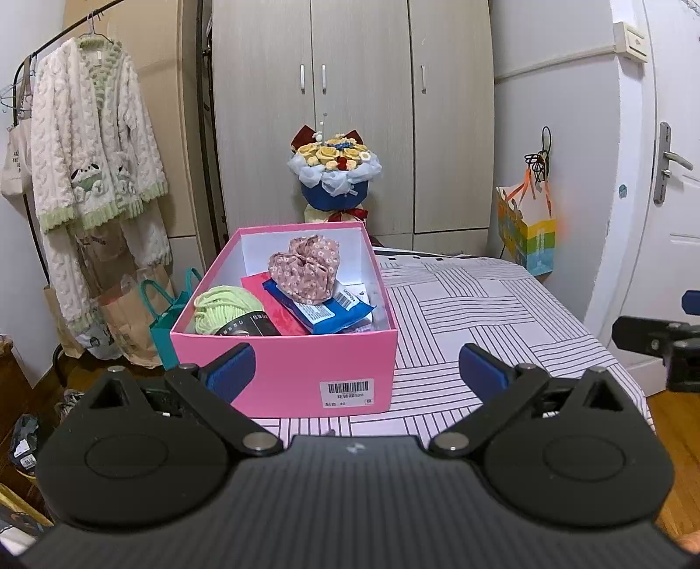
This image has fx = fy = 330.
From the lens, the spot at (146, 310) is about 100.7 cm away.
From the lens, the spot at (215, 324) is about 29.9 cm away.
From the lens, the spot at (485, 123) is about 111.6 cm away.
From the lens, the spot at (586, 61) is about 55.9 cm away.
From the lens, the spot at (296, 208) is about 116.0 cm away.
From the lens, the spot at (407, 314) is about 48.4 cm away.
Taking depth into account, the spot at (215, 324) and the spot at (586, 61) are 99.7 cm apart.
